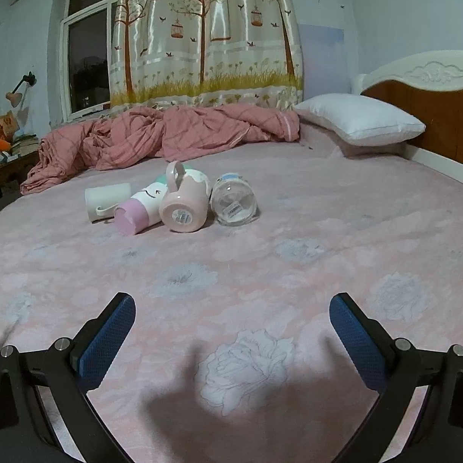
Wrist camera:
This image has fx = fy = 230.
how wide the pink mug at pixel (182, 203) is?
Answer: 8 cm
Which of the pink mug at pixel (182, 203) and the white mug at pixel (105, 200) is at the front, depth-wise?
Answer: The pink mug
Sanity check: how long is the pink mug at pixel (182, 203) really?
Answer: 12 cm
